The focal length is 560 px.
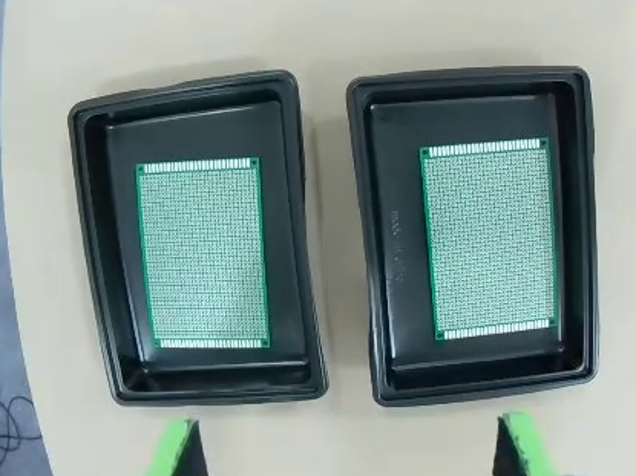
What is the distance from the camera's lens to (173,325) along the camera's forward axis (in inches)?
13.71

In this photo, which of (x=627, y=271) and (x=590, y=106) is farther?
(x=627, y=271)

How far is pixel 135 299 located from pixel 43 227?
3.31 inches

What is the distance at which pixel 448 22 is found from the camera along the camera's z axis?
30.7cm

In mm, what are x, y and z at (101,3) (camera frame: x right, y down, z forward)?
(-143, -153, 322)

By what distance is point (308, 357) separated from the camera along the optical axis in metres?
0.32

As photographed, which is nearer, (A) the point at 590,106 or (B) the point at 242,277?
(A) the point at 590,106

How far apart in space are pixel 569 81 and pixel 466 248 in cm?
11.6

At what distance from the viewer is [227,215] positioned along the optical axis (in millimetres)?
333

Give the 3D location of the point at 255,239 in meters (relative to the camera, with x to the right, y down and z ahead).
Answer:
(-0.038, 0.001, 0.334)

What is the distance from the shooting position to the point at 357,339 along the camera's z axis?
1.120 feet

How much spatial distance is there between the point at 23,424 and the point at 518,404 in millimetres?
1485

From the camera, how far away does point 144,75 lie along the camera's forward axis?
327 millimetres

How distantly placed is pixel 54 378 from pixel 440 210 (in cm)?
29.6

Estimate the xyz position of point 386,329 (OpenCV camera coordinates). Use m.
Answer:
(0.041, 0.055, 0.327)

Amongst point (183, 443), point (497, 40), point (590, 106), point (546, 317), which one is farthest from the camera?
point (546, 317)

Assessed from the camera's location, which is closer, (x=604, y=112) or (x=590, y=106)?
(x=590, y=106)

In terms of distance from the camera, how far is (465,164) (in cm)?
31.7

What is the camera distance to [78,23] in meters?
0.33

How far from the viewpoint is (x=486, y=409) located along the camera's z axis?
0.34 metres

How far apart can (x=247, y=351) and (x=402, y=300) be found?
0.339 feet

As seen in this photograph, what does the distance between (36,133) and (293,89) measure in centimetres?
18.5

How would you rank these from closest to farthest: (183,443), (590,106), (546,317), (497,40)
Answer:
(183,443)
(590,106)
(497,40)
(546,317)
